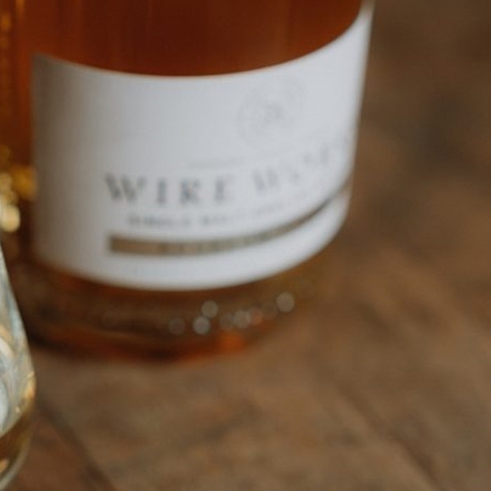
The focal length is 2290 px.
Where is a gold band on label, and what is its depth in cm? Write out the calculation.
Location: (216, 244)
Edge pixels: (110, 250), (346, 190)
Size in the image = sqrt((346 - 110)^2 + (250 - 190)^2) = 244 px
Physical size: about 6.2 cm
Depth = focal length * physical size / size in the image = 2290 * 6.2 / 244 = 58.2 cm
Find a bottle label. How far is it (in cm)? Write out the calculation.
Location: (195, 167)
Edge pixels: (39, 197), (354, 137)
Size in the image = sqrt((354 - 39)^2 + (197 - 137)^2) = 321 px
Physical size: about 8.0 cm
Depth = focal length * physical size / size in the image = 2290 * 8.0 / 321 = 57.1 cm
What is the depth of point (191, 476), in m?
0.57
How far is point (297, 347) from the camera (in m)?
0.61
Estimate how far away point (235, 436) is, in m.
0.58
